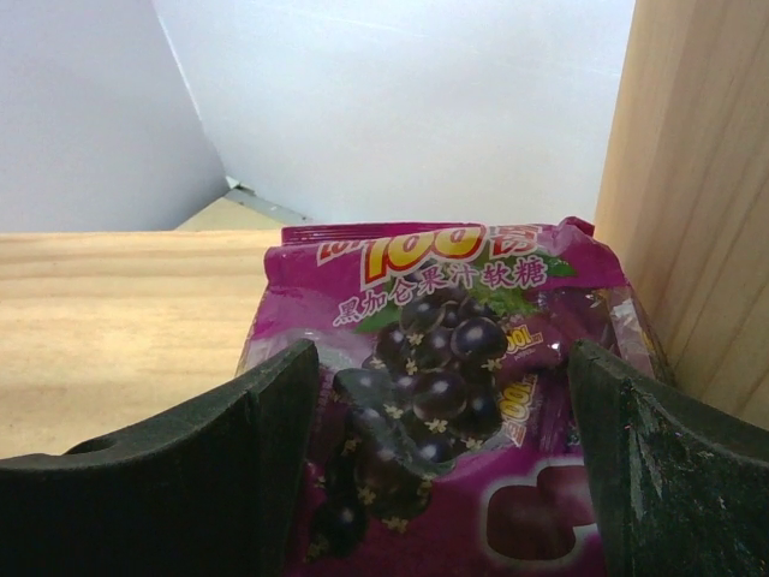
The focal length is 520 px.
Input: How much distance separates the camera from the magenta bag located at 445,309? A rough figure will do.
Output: 0.15 meters.
